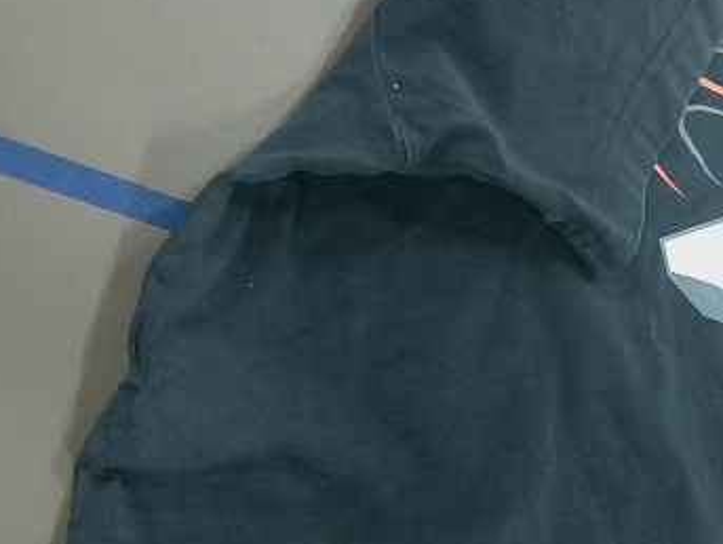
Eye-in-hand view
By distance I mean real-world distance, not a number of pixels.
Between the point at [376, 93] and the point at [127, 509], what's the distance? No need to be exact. About 14 cm
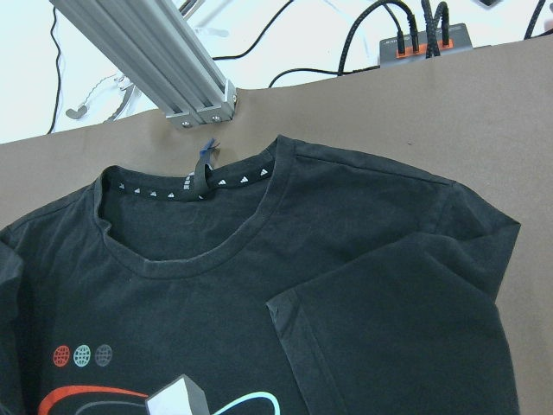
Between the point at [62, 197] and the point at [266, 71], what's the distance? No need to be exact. About 30 cm
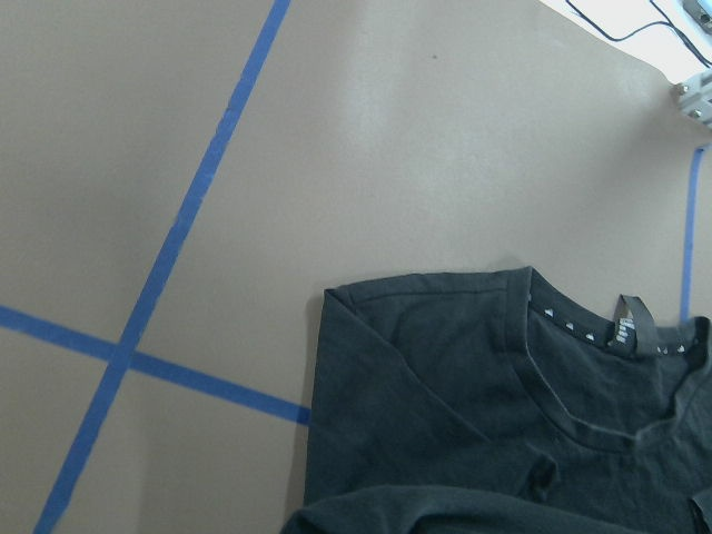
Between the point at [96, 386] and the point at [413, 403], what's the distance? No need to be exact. About 18 cm
